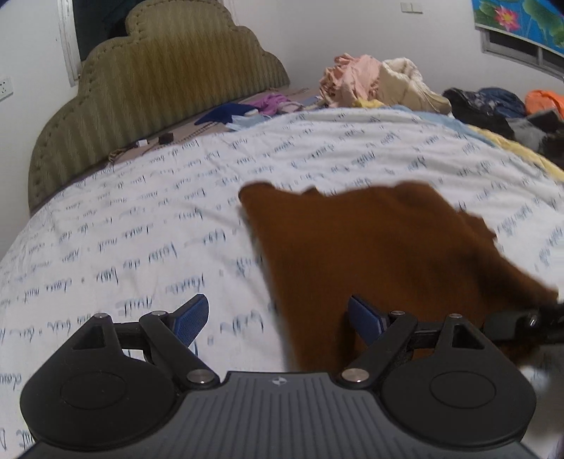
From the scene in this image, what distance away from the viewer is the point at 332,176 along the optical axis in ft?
1.30

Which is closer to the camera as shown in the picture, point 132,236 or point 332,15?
point 132,236

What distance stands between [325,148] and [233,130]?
1.906 feet

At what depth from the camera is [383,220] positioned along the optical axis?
24.0cm

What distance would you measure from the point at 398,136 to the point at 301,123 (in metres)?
0.26

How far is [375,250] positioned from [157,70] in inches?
53.29

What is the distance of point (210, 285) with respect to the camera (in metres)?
0.24

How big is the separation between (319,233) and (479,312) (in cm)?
15.6

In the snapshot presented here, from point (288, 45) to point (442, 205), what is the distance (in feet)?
7.58

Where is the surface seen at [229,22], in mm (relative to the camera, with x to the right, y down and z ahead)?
(-327, -1408, 1308)

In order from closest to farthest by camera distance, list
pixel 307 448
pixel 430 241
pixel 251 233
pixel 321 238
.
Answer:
pixel 307 448 → pixel 430 241 → pixel 321 238 → pixel 251 233

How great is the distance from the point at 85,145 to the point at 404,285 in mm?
1197

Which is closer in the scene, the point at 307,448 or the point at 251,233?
the point at 307,448

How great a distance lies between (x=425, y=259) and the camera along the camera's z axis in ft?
0.61

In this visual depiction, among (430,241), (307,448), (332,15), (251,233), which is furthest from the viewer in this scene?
(332,15)

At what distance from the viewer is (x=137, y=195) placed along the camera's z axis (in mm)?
430

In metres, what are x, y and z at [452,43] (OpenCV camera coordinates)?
(1.306, -1.434, 1.249)

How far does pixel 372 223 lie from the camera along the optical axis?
239 millimetres

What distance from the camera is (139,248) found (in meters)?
0.30

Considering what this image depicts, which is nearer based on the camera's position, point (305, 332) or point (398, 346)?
point (398, 346)

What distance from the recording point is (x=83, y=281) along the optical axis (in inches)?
10.11

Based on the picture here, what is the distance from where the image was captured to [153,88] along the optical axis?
104.7cm

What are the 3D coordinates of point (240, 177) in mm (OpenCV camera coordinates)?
(-63, -95, 427)
